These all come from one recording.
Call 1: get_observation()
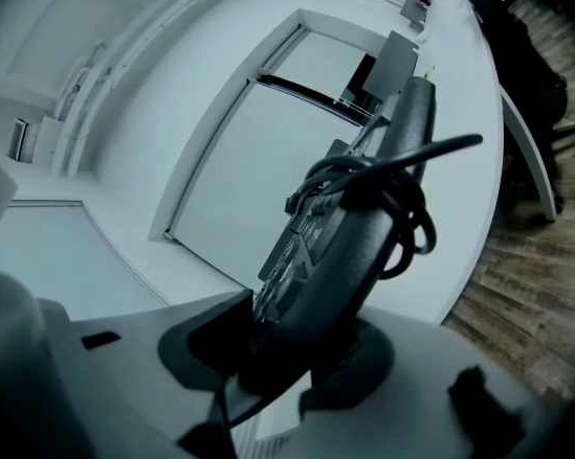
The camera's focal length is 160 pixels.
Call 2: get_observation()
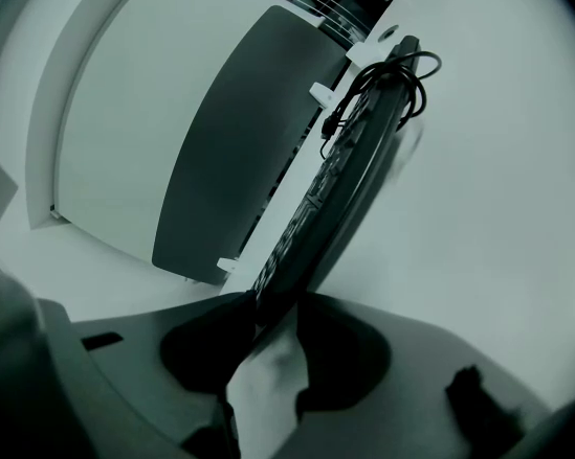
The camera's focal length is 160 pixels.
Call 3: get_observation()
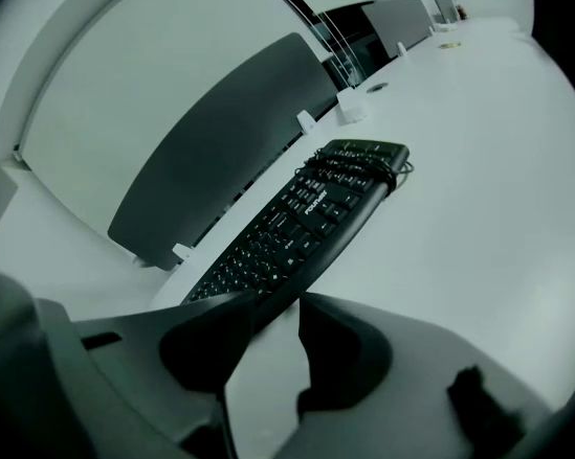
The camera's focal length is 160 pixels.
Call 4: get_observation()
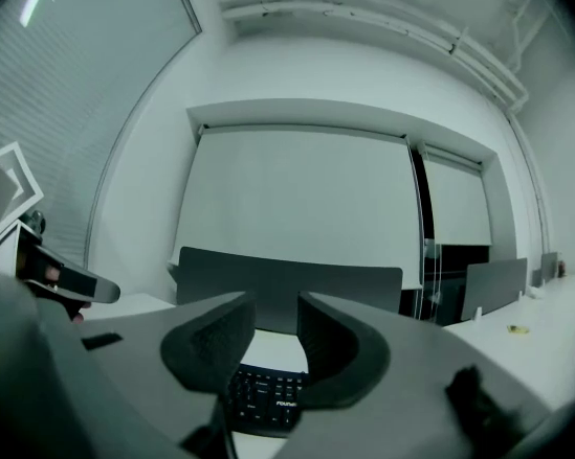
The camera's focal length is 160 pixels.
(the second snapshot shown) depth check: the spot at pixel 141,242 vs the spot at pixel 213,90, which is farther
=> The spot at pixel 141,242.
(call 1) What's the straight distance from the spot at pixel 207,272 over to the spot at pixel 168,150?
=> 0.748 meters.
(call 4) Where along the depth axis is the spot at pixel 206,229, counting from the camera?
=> 0.657 meters.
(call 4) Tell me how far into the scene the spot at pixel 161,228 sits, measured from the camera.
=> 0.612 meters.
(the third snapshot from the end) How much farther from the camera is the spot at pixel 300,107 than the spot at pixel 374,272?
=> 0.186 meters.
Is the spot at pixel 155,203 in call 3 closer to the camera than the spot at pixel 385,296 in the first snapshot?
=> Yes.
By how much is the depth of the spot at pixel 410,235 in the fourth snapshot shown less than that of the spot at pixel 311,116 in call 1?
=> 0.148 meters.
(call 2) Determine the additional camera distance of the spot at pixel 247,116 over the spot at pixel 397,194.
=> 0.167 meters.
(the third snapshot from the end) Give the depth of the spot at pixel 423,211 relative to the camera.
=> 0.076 meters.
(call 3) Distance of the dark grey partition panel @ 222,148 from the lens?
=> 0.311 meters.
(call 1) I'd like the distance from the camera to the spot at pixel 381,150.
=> 0.072 meters.
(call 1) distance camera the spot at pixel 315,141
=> 0.792 meters.
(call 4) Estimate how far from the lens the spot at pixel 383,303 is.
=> 0.430 meters.
